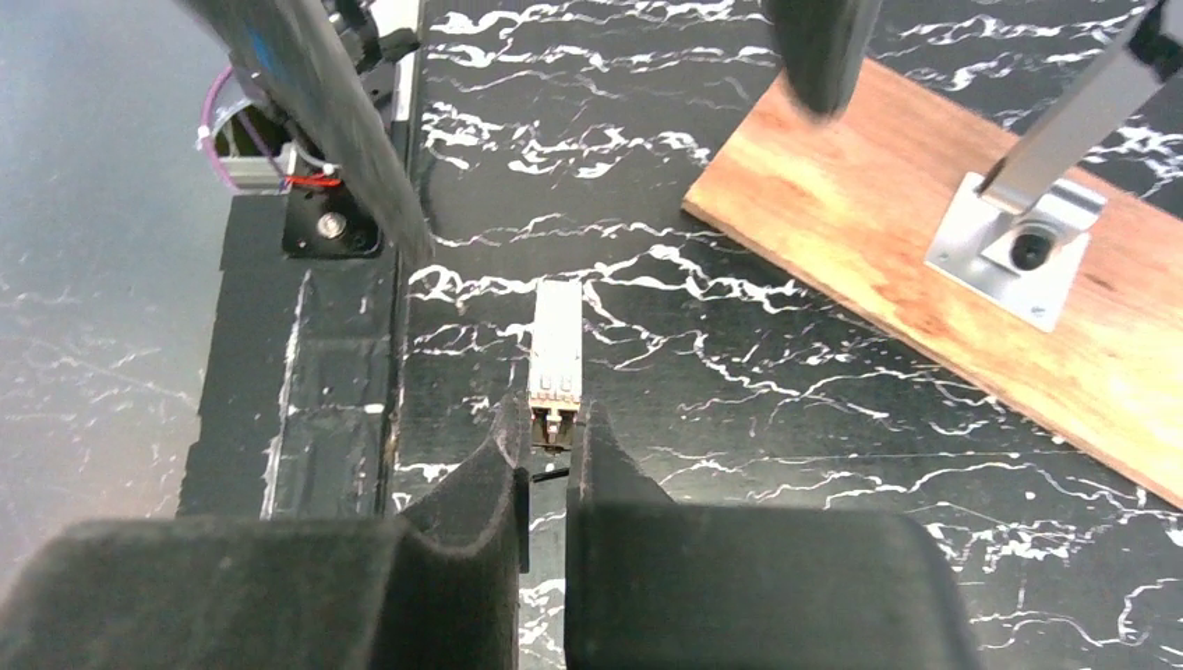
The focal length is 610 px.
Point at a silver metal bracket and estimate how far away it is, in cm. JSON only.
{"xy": [1007, 254], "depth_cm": 42.3}
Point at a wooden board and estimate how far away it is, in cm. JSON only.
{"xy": [827, 196], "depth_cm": 46.0}
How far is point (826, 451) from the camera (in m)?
0.398
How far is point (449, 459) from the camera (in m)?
0.384
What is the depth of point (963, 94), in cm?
52.4
